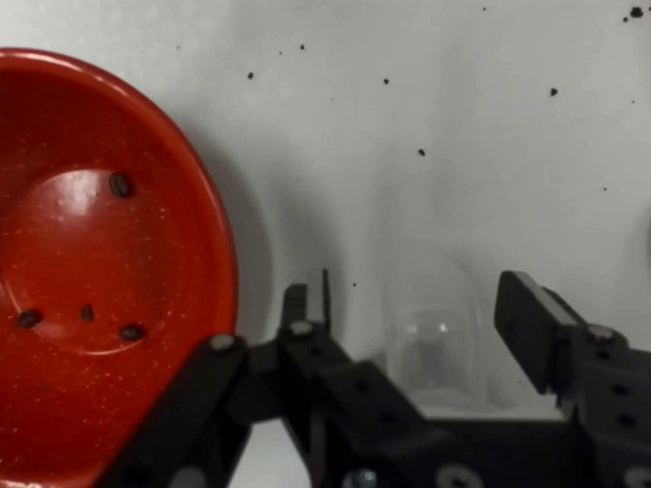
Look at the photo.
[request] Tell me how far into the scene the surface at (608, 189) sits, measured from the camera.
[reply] 0.215 m.
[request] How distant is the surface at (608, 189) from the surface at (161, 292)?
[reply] 0.207 m.
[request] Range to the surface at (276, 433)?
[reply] 0.238 m.
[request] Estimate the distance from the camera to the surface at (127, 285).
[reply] 0.237 m.
